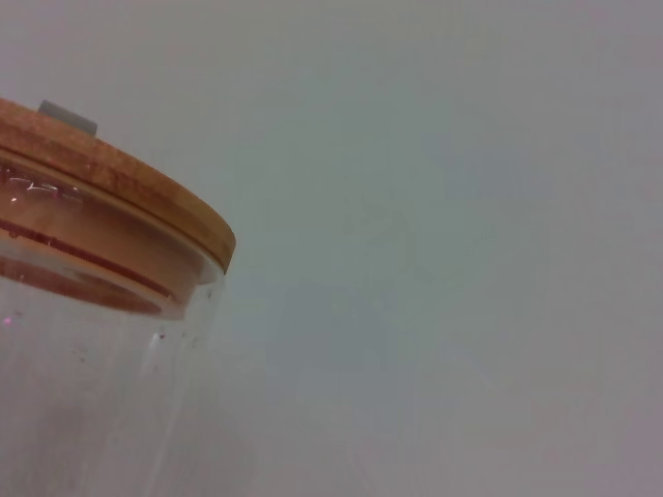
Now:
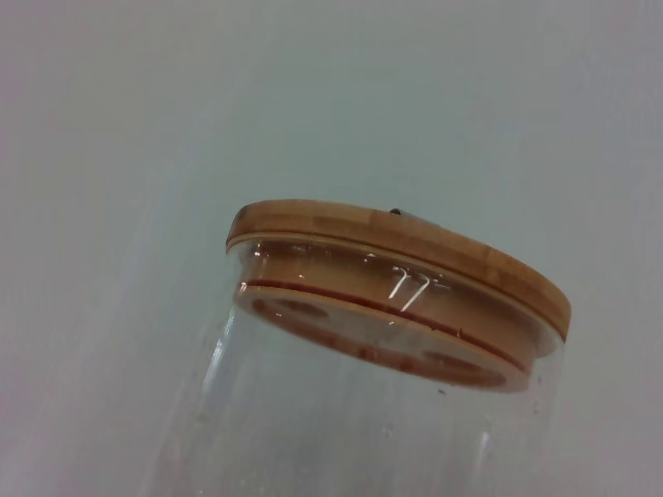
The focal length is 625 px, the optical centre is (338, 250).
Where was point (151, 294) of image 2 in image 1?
out of view
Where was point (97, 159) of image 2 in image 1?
out of view
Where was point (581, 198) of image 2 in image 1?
[309, 126]
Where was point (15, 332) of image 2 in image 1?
out of view
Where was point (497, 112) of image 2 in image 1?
[236, 25]
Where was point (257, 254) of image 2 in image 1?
out of view
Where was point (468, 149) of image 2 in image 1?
[202, 62]
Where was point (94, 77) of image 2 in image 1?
out of view
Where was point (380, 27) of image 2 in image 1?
out of view
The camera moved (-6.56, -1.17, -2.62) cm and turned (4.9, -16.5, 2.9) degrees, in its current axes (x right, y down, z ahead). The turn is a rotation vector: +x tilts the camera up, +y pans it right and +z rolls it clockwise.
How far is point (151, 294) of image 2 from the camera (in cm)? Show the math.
Match in image 1: out of view, so can't triangulate
Estimated depth ~ 52.7 cm
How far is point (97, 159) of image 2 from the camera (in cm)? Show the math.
Match in image 1: out of view, so can't triangulate
Estimated depth ~ 59.0 cm
